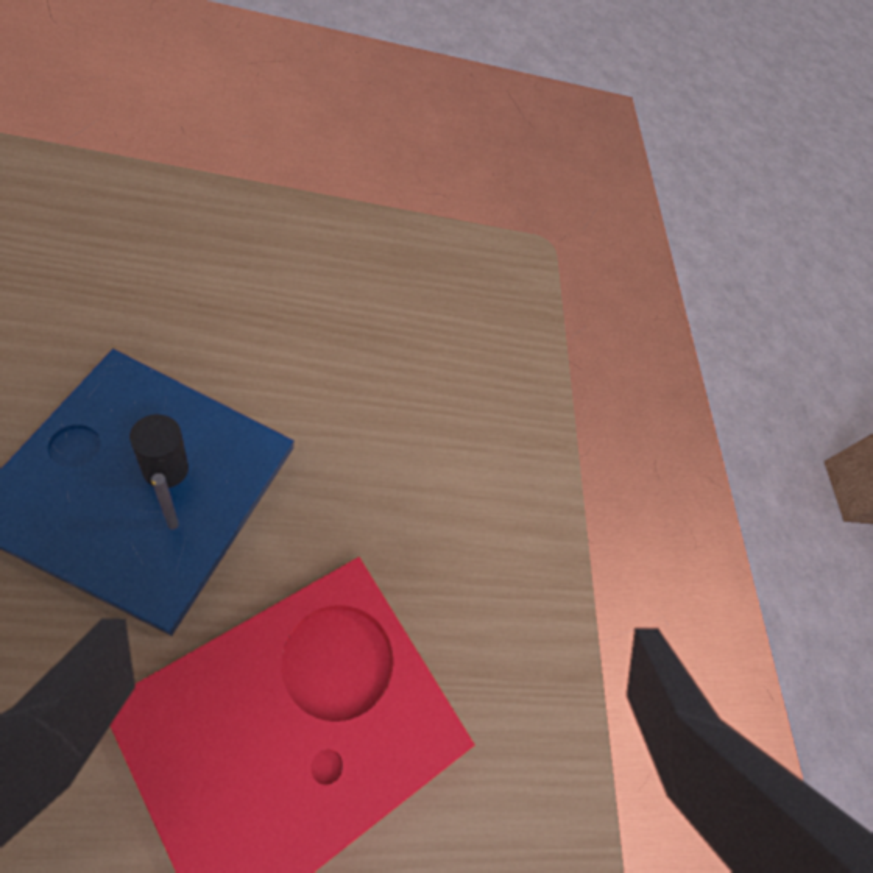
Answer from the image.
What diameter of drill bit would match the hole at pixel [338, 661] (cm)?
about 4.3 centimeters

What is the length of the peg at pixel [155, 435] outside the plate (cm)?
about 3.0 centimeters

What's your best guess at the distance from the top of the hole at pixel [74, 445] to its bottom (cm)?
about 0.4 centimeters

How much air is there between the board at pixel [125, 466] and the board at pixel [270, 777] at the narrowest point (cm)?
about 1.0 centimeters

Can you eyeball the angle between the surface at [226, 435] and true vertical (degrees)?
about 90 degrees

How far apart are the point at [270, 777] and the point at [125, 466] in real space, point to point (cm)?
about 13.2 centimeters

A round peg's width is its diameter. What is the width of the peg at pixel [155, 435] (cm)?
about 1.8 centimeters

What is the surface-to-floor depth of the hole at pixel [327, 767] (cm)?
about 0.5 centimeters

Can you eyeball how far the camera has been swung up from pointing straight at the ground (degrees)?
about 31 degrees

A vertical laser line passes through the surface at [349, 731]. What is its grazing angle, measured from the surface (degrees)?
about 90 degrees

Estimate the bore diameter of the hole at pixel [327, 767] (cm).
about 1.1 centimeters

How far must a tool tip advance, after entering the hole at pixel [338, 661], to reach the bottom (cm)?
about 0.8 centimeters

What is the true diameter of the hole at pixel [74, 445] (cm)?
about 1.9 centimeters

